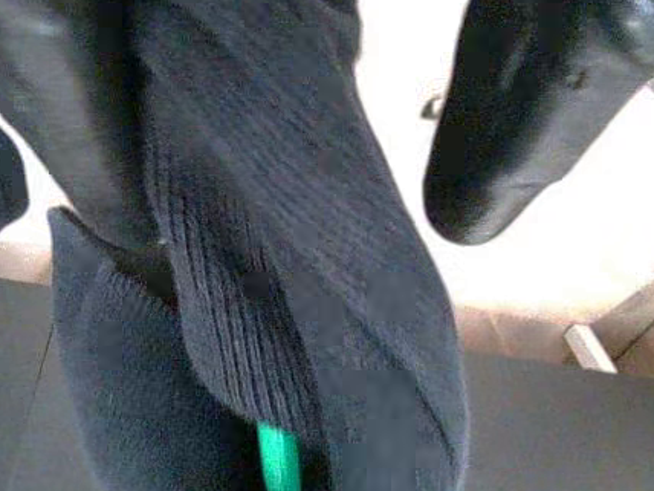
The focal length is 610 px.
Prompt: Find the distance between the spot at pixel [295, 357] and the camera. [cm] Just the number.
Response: 7.8

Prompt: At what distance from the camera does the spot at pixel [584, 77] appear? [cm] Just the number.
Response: 6.4

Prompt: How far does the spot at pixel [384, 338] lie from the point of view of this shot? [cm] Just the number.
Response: 6.8

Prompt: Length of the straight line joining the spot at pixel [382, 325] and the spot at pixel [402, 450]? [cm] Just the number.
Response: 1.8

